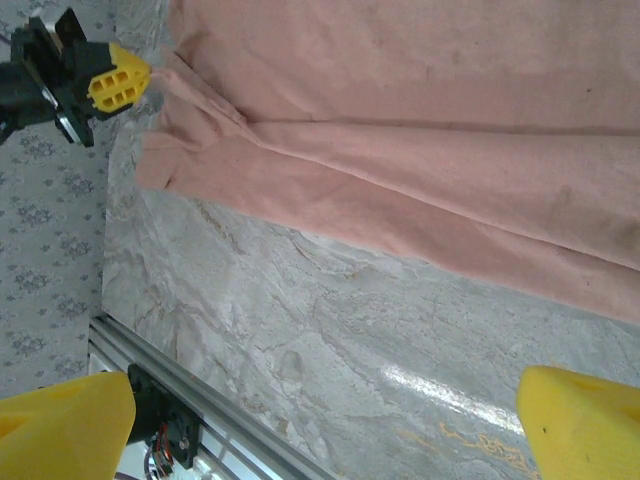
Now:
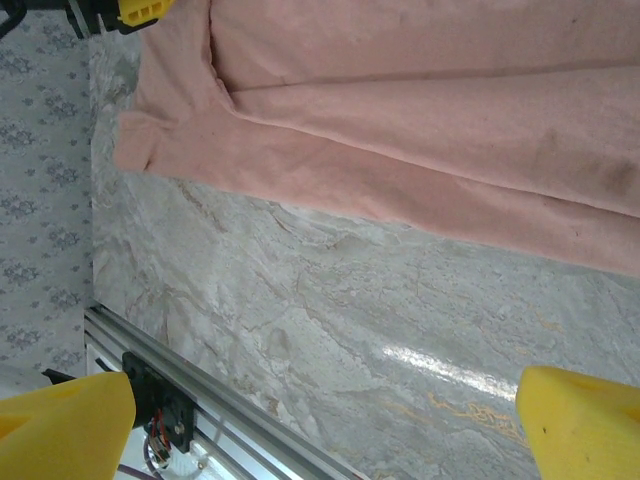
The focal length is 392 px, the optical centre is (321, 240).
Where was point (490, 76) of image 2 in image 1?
[510, 131]
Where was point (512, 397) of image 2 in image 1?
[520, 431]
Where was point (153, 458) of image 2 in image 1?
[154, 472]
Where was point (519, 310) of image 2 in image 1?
[530, 349]
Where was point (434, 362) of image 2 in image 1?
[446, 393]
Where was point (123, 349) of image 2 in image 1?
[128, 361]
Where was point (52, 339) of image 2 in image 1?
[56, 347]
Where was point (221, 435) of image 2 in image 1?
[226, 452]
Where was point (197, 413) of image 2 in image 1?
[203, 429]
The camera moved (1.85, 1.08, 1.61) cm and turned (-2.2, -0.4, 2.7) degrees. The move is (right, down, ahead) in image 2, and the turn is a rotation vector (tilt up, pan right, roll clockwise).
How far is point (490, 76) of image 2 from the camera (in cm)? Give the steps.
Match in image 1: (510, 131)
Lens distortion: small
With the camera's turn undone = (510, 131) rotated by (2.2, 0.4, -2.7) degrees = (510, 105)
Disparity in y = 105 - 76 = 29 px
Pixels from centre = 105 - 240 = -135 px
Depth = (focal length · move down - pixels from centre · move ahead) / disparity = (392 · 1.08 - (-135) · 1.61) / 29 = (423.36 - (-217.35)) / 29 = 640.71 / 29 = 22.1 cm
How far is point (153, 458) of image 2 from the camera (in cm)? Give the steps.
Match in image 1: (154, 472)
Lens distortion: small
With the camera's turn undone = (154, 472) rotated by (2.2, 0.4, -2.7) degrees = (171, 459)
Disparity in x = 171 - 153 = 18 px
Pixels from centre = 171 - 321 = -150 px
Depth = (focal length · move right - pixels from centre · move ahead) / disparity = (392 · 1.85 - (-150) · 1.61) / 18 = (725.2 - (-241.5)) / 18 = 966.7 / 18 = 53.7 cm
